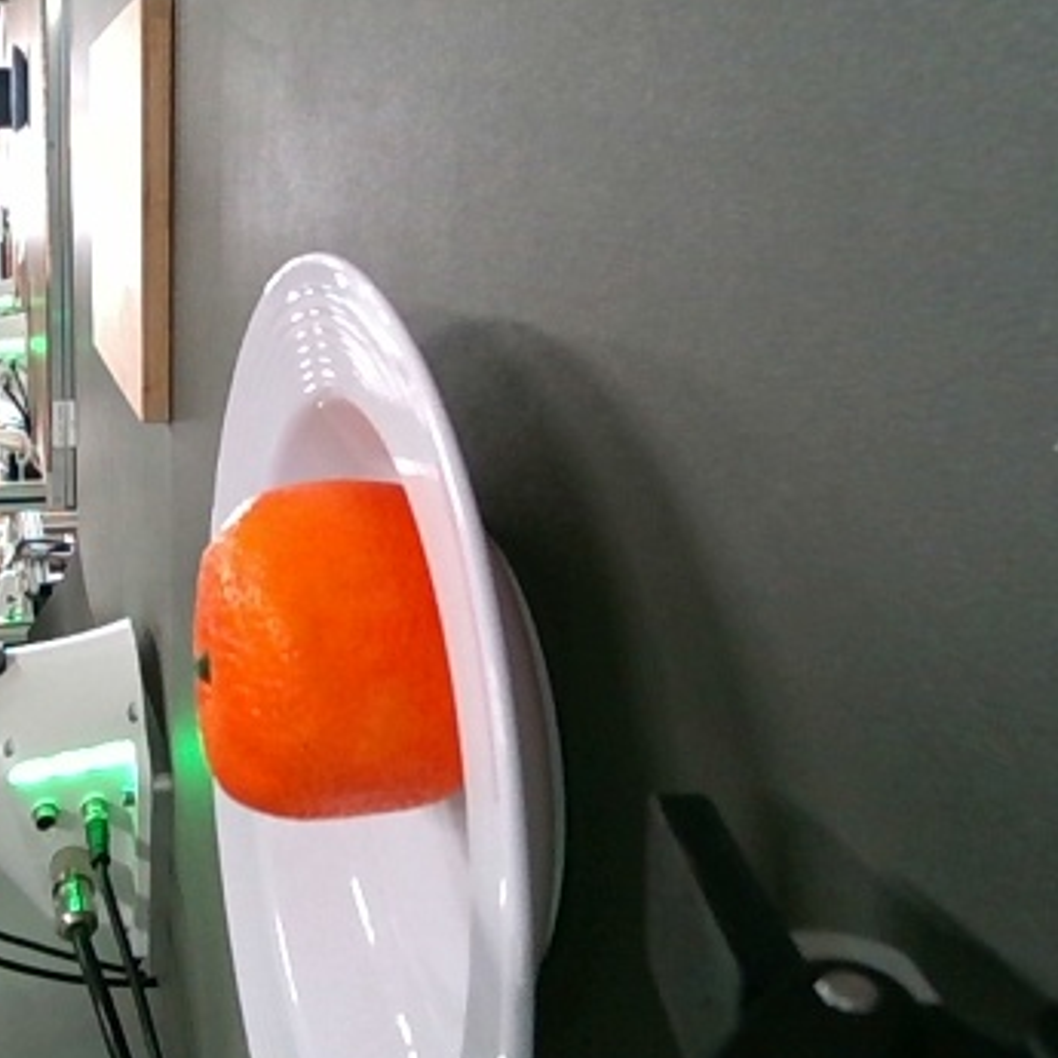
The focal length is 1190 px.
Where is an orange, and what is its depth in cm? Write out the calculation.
Position in the image: (323, 660)
Edge pixels: (302, 486), (338, 812)
Size in pixels = sqrt((338 - 302)^2 + (812 - 486)^2) = 328 px
Real size: about 6.3 cm
Depth = focal length * real size / size in pixels = 1190 * 6.3 / 328 = 22.9 cm
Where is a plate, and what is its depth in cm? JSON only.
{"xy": [391, 930], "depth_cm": 27.3}
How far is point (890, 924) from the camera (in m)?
0.143
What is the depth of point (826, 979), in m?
0.105
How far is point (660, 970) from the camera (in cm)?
14.2
